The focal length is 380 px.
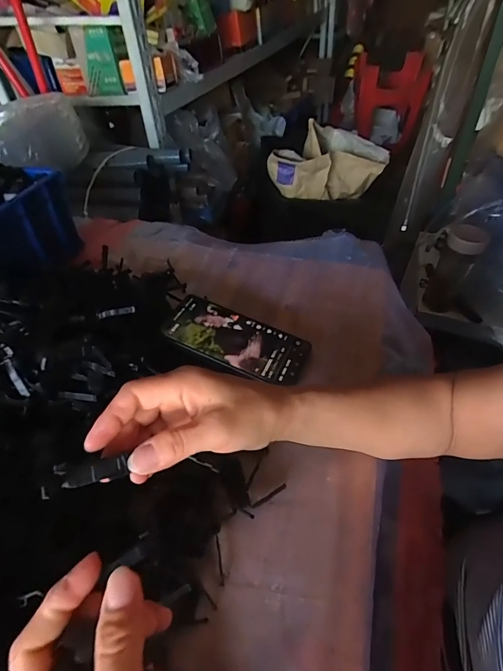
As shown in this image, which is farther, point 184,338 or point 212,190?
point 212,190

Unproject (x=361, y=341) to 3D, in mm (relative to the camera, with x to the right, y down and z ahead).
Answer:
(136, 7, 472)

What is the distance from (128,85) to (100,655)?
1094 mm

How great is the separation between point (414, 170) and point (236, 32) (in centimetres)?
78.7

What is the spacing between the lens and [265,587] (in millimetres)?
285

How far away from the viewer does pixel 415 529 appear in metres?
0.39

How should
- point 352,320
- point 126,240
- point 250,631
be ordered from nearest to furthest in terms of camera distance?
1. point 250,631
2. point 352,320
3. point 126,240

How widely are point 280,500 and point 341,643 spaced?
4.05 inches

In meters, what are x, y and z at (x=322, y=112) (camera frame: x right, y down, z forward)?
(0.443, -1.383, 2.375)

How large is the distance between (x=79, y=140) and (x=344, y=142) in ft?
2.56

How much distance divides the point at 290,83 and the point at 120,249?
171.7cm

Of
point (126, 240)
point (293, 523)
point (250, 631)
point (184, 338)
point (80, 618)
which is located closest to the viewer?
point (80, 618)

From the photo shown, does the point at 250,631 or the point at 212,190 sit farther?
the point at 212,190

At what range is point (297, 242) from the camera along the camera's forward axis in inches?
25.31

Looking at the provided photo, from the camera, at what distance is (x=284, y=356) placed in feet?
1.40

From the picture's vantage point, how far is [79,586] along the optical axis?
0.602ft

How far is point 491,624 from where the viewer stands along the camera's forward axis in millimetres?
297

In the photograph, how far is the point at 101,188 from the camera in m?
0.81

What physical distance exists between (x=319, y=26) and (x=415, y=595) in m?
2.52

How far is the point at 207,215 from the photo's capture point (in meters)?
1.18

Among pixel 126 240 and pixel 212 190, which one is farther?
pixel 212 190

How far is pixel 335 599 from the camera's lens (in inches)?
10.90

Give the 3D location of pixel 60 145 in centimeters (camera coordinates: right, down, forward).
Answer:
(-40.0, -39.8, 80.3)
